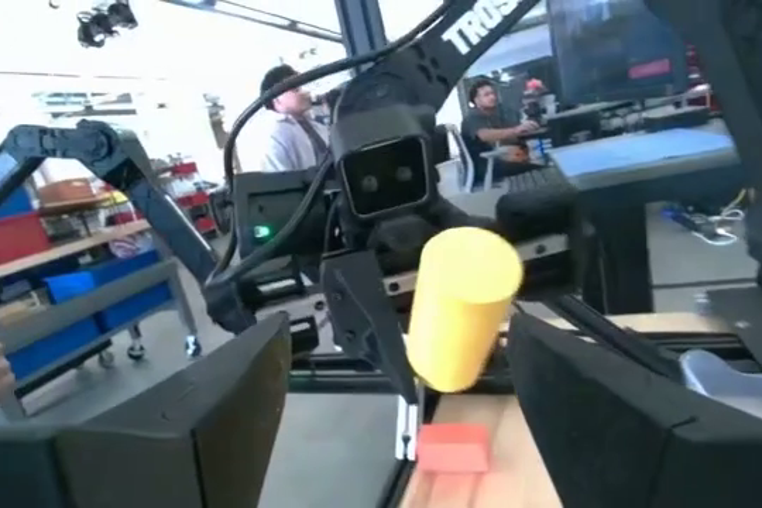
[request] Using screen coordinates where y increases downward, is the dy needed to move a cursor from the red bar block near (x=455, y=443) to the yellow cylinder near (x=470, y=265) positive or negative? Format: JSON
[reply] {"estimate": "negative"}
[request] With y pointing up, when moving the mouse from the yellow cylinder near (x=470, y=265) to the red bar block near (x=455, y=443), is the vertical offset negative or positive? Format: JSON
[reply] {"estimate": "negative"}
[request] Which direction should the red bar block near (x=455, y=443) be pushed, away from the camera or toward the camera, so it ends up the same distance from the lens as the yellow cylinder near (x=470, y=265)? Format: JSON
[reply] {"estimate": "toward the camera"}
